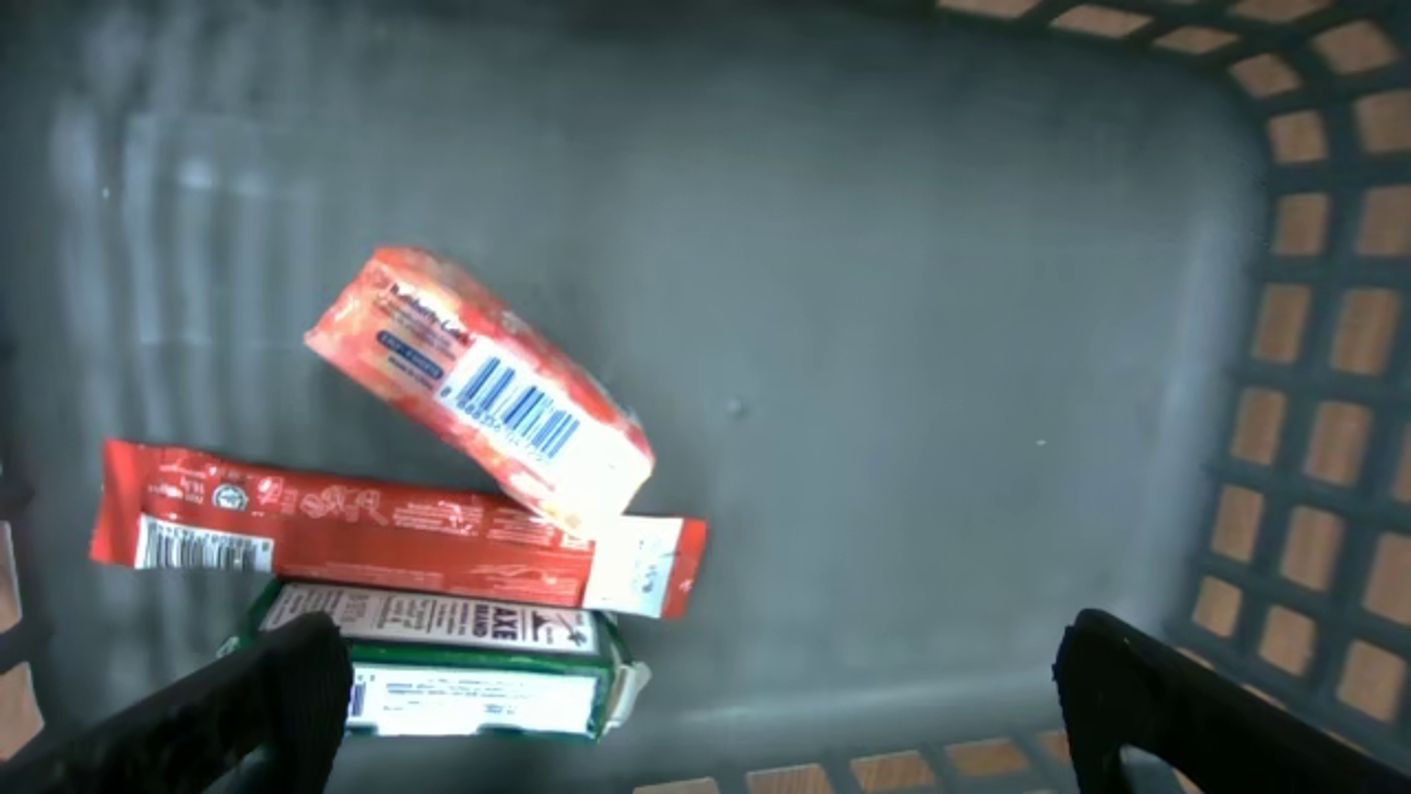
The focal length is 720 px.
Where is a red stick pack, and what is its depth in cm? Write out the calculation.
Location: (203, 510)
Endpoints: (101, 500), (694, 577)
Apparent size = √((694 − 101)² + (577 − 500)²) = 598 px
Physical size ≈ 15.8 cm
Distance from the camera = focal length × physical size / apparent size = 720 × 15.8 / 598 = 19.0 cm
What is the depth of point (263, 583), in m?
0.191
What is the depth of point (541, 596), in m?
0.207
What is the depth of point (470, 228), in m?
0.193
